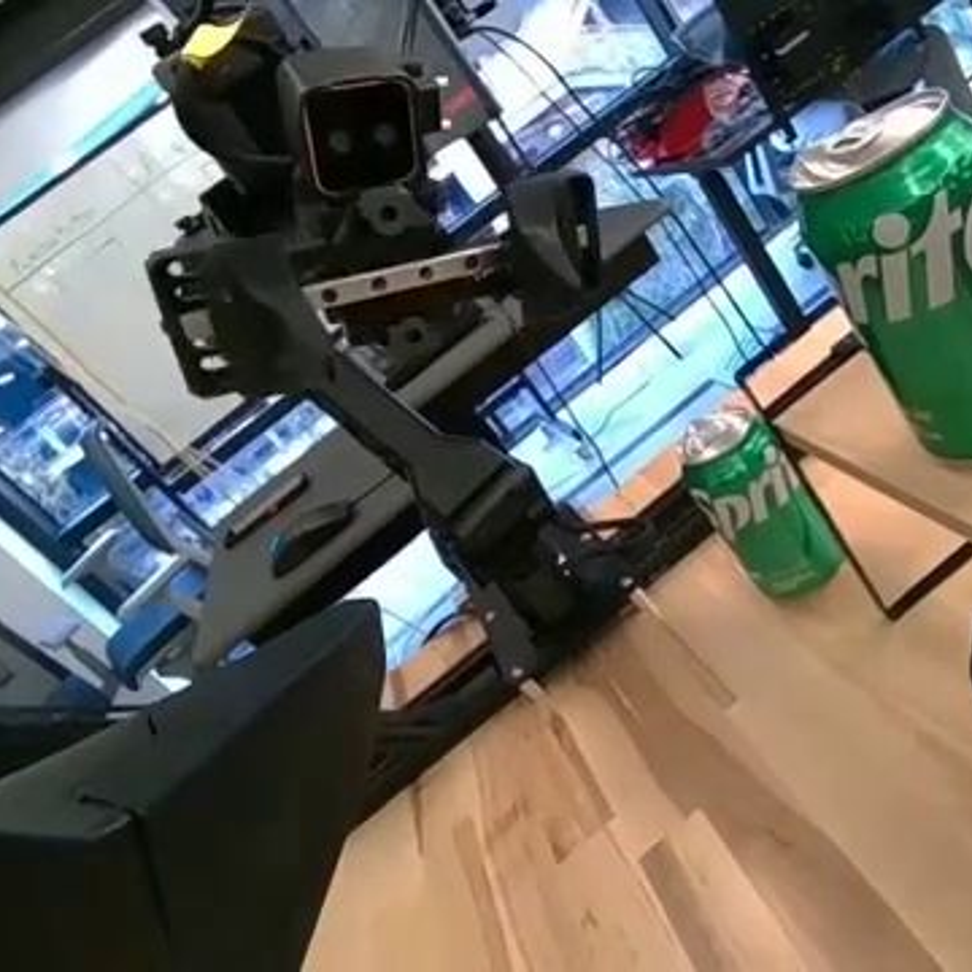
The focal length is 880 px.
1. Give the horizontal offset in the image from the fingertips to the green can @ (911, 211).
8.0 centimeters right
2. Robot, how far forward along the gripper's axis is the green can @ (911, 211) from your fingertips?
19.1 centimeters
